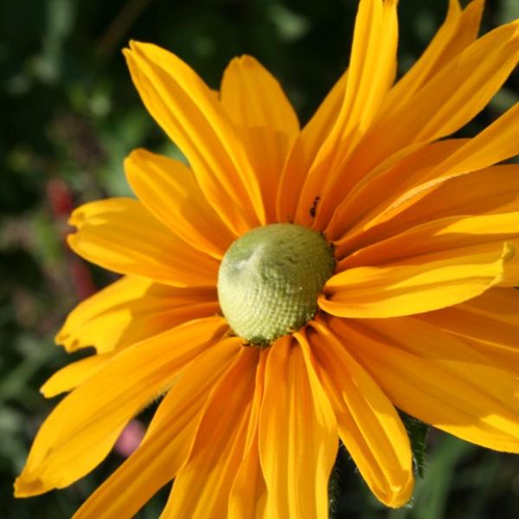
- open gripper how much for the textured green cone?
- 2.0 cm
